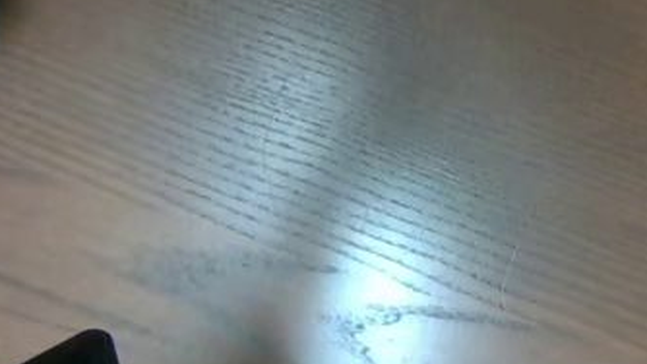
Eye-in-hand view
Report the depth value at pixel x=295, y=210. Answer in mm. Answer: 303 millimeters.
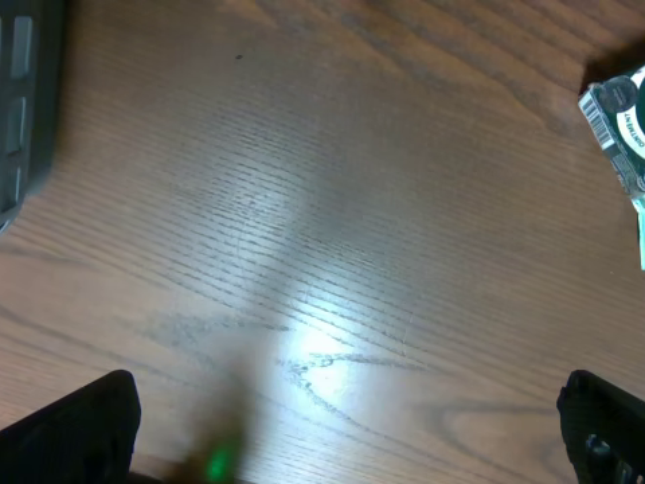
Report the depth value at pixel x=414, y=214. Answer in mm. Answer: 268 millimeters.
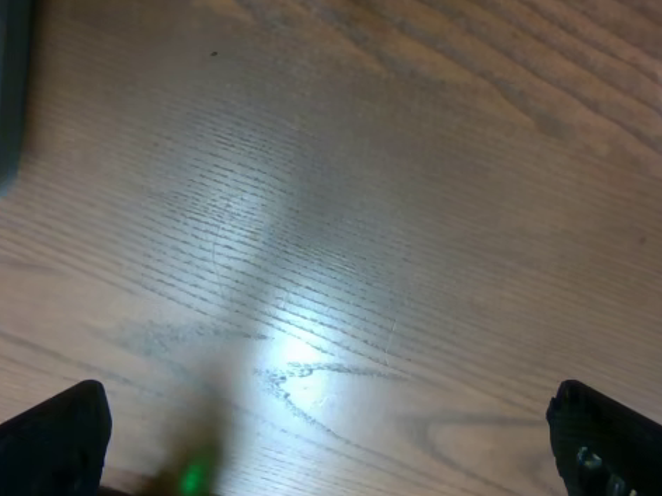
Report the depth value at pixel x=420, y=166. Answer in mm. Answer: 262 millimeters.
